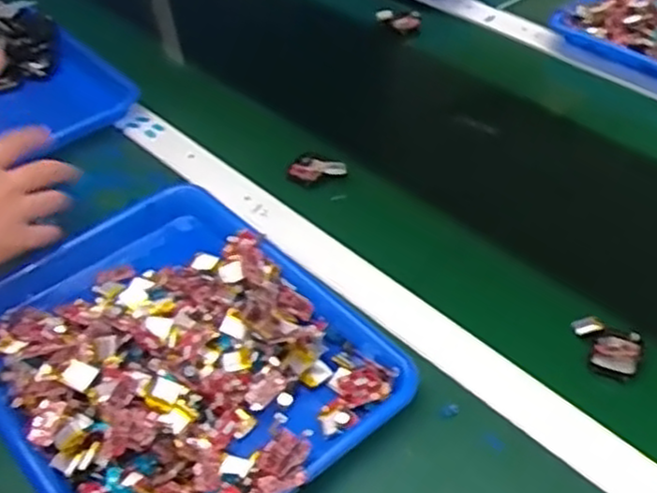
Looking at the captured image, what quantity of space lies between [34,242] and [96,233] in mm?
57

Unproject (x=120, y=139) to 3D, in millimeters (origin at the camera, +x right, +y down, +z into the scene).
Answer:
(-222, -114, 835)

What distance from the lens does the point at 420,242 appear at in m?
0.756

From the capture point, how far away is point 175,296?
22.98 inches

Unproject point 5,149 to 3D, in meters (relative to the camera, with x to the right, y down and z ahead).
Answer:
(-0.262, -0.077, 0.641)

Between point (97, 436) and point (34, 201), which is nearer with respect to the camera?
point (97, 436)

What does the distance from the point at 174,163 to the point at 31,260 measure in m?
0.189

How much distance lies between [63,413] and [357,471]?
0.691 feet

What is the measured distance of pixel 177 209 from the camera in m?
0.706

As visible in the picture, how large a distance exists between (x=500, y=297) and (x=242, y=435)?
0.345 meters

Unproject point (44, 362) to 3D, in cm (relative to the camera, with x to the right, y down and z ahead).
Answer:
(-21.1, 8.8, 57.2)

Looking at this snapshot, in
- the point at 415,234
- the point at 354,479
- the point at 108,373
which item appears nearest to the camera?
the point at 354,479

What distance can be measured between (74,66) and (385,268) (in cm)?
45.6

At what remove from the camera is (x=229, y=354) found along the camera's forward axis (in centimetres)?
55.3

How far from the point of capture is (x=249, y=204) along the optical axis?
71.7 cm

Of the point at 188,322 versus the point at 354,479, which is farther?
the point at 188,322

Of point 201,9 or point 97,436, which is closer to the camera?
point 97,436

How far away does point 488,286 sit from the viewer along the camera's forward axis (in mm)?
758

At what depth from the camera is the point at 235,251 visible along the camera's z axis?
626 millimetres

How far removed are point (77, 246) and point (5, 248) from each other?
2.78 inches

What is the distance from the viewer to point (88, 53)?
938mm

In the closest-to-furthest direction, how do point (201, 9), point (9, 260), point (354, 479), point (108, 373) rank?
point (354, 479), point (108, 373), point (9, 260), point (201, 9)

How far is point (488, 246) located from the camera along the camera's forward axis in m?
0.756
